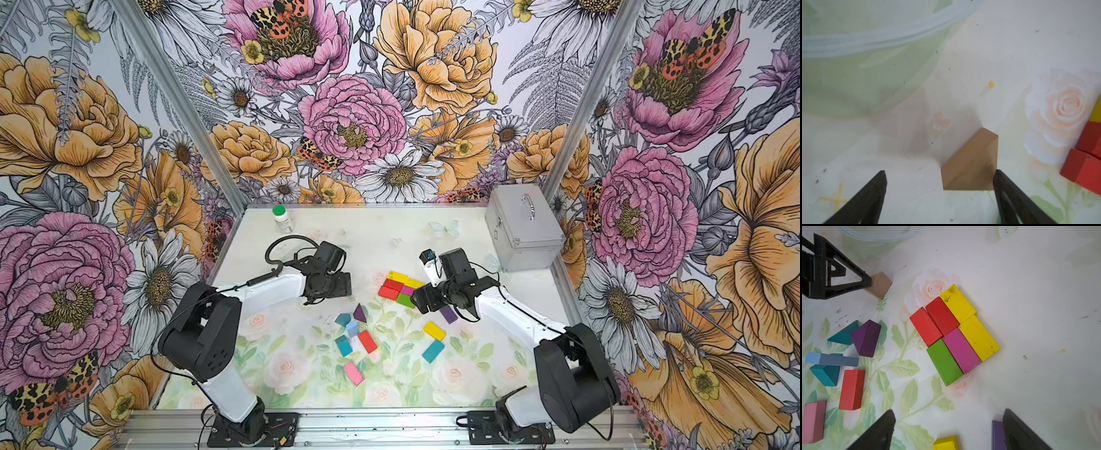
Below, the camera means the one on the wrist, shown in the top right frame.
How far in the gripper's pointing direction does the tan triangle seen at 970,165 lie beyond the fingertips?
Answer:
8 mm
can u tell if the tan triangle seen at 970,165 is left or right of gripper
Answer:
Right
